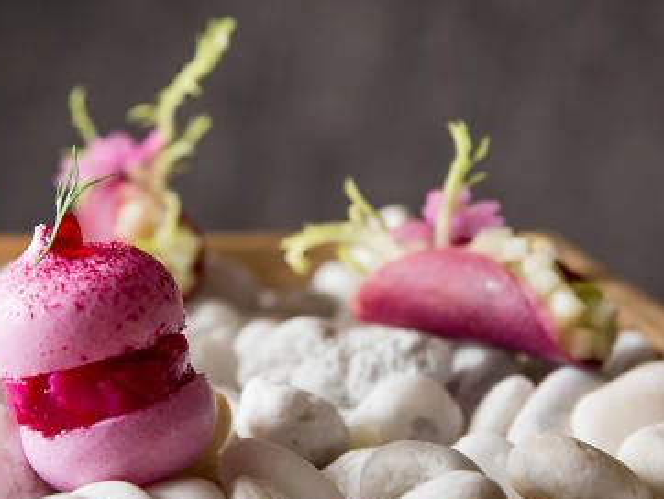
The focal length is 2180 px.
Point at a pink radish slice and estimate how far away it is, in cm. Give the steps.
Position in the image: (459, 301)
Opposite edges: (365, 277), (591, 364)
Apparent size = √((591 - 365)² + (364 - 277)²) = 242 px
True size ≈ 5.1 cm
Distance from the camera = focal length · true size / apparent size = 2180 · 5.1 / 242 = 45.9 cm
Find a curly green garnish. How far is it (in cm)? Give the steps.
Position in the image: (186, 79)
Opposite edges: (149, 125), (233, 19)
Apparent size = √((233 - 149)² + (125 - 19)²) = 135 px
True size ≈ 3.0 cm
Distance from the camera = focal length · true size / apparent size = 2180 · 3.0 / 135 = 48.4 cm
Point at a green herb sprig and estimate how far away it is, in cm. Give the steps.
Position in the image: (68, 197)
Opposite edges: (37, 265), (77, 149)
Apparent size = √((77 - 37)² + (265 - 149)²) = 123 px
True size ≈ 2.1 cm
Distance from the camera = focal length · true size / apparent size = 2180 · 2.1 / 123 = 37.2 cm
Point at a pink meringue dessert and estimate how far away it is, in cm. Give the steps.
Position in the image: (96, 360)
Opposite edges: (37, 228), (151, 481)
Apparent size = √((151 - 37)² + (481 - 228)²) = 277 px
True size ≈ 4.6 cm
Distance from the camera = focal length · true size / apparent size = 2180 · 4.6 / 277 = 36.2 cm
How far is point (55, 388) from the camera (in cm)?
36.3
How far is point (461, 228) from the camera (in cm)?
47.7
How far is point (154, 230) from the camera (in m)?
0.49
